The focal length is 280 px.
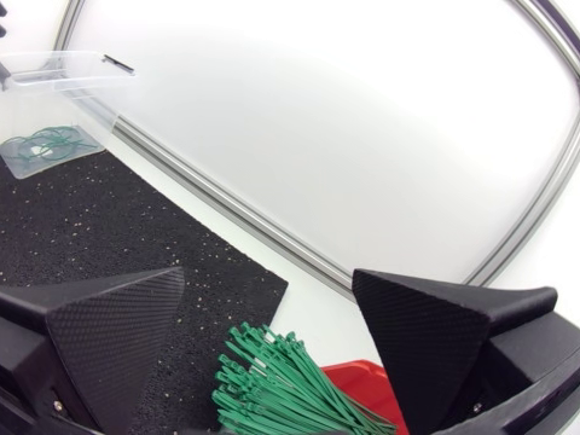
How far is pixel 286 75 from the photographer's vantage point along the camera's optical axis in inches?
18.65

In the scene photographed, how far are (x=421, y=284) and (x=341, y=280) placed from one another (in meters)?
0.52

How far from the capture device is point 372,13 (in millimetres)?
387

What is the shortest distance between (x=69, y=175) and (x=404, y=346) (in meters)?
0.53

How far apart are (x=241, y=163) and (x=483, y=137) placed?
1.661 ft

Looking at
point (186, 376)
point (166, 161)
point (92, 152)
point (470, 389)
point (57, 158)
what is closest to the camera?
point (470, 389)

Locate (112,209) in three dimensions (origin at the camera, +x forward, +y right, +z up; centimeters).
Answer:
(38.3, -28.8, 1.0)

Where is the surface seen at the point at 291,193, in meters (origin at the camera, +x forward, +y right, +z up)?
(0.565, 0.004, 0.048)

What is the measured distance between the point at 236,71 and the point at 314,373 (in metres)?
0.54

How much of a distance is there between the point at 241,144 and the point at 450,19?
504 mm

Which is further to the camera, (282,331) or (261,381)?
(282,331)

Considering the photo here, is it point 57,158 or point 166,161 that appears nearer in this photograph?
point 57,158

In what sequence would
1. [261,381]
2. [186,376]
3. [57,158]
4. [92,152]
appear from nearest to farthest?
[261,381]
[186,376]
[57,158]
[92,152]

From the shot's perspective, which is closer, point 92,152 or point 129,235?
point 129,235

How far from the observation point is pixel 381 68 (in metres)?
0.43

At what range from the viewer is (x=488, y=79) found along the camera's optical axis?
1.227 feet

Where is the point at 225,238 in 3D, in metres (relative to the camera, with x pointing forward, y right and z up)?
(0.515, -0.123, -0.041)

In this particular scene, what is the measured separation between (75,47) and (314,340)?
1022 mm

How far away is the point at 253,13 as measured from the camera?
1.419 ft

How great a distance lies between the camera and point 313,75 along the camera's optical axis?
0.46 meters

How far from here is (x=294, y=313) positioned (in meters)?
0.46

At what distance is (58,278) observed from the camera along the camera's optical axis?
244 mm

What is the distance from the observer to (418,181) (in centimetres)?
49.1
